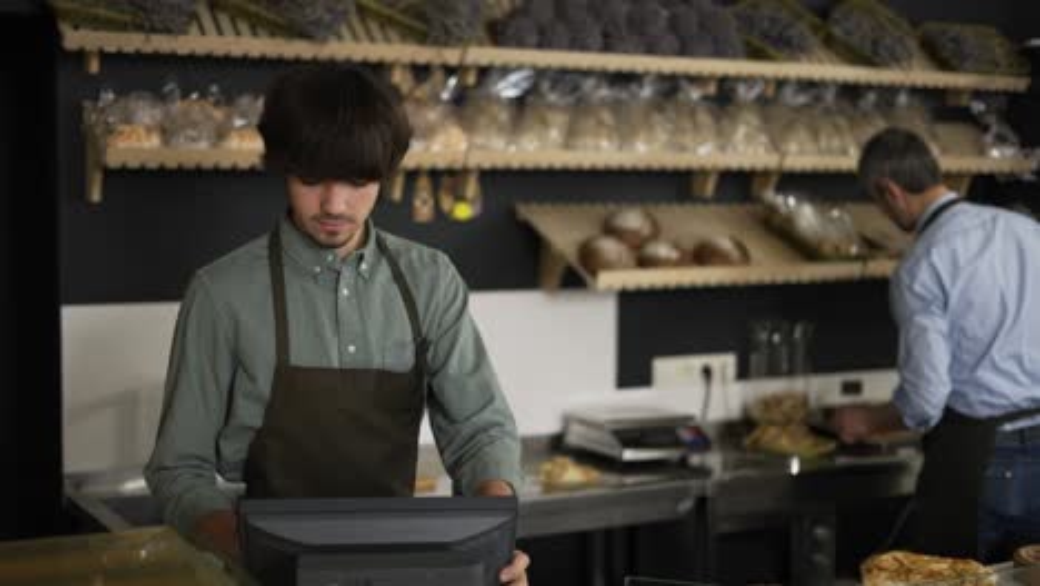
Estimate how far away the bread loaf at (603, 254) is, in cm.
399.6
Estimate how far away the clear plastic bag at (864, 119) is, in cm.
457.8
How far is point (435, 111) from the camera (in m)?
3.783
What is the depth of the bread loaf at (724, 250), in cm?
419.5
